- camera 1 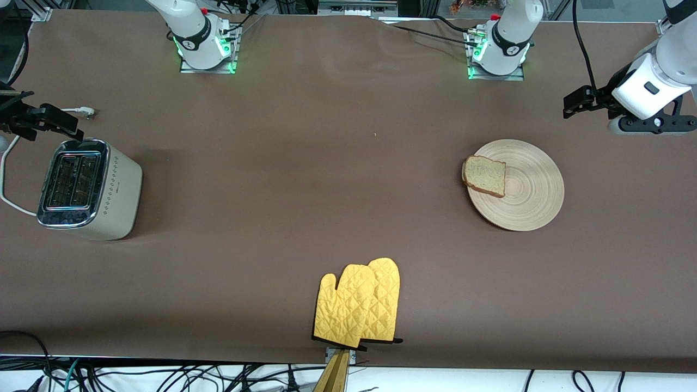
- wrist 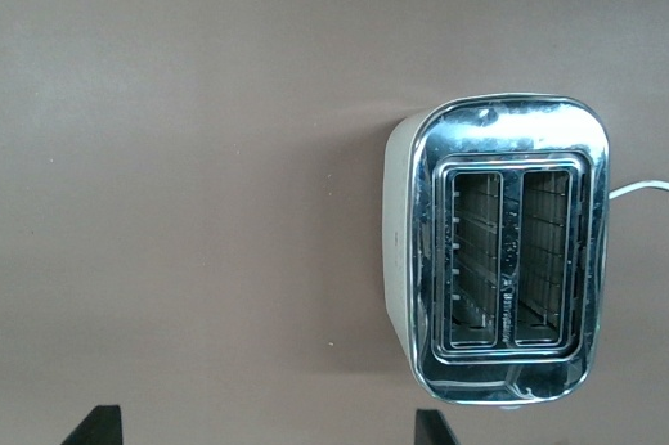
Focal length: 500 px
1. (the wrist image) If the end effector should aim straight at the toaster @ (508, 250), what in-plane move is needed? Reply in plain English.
Translate 6.8 inches right and 0.9 inches up.
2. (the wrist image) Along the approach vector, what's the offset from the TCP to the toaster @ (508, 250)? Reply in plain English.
Approximately 9.1 inches.
